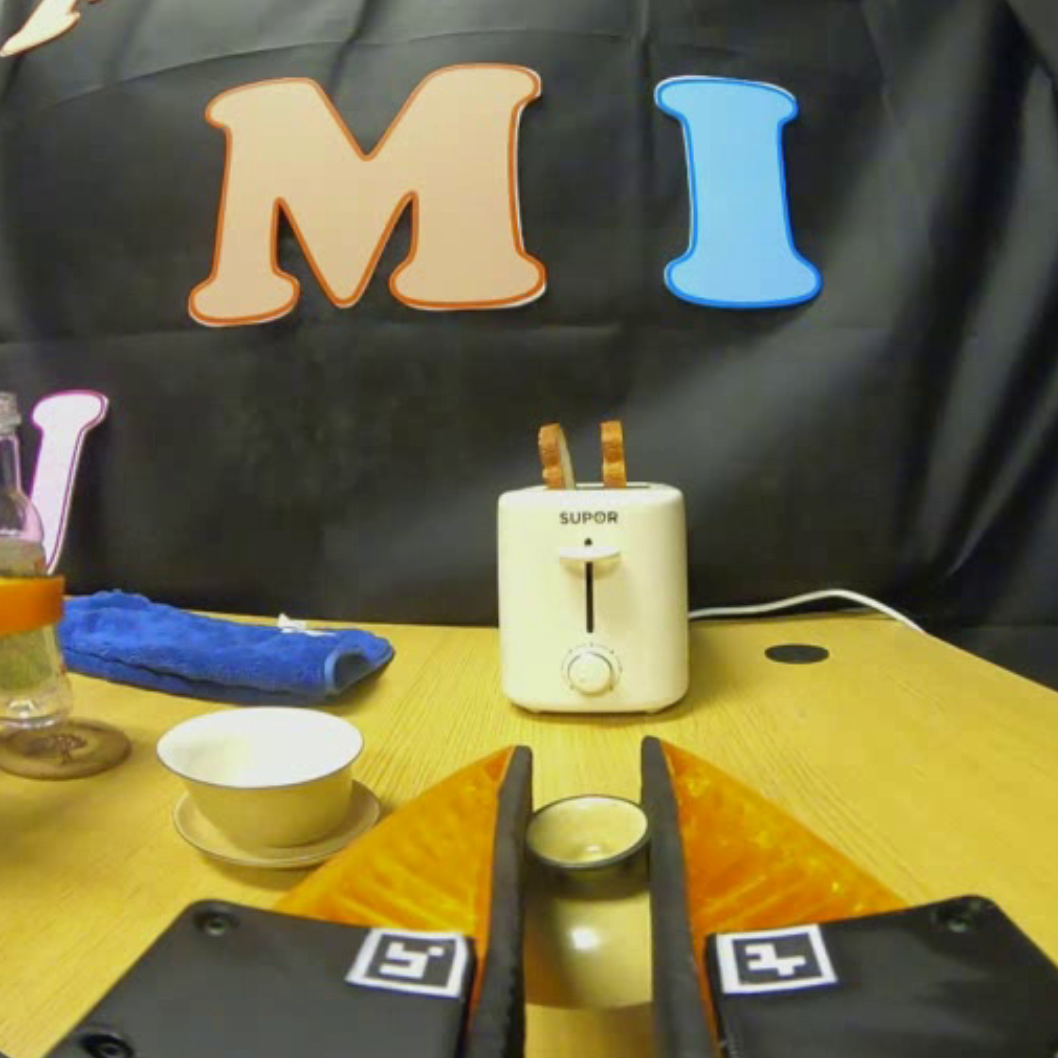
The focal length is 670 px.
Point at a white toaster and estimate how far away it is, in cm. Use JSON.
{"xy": [587, 537], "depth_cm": 46.6}
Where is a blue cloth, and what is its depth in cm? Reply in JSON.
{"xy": [160, 648], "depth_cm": 44.8}
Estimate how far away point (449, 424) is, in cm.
72.3
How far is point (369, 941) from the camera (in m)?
0.063
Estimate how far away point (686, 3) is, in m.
0.677
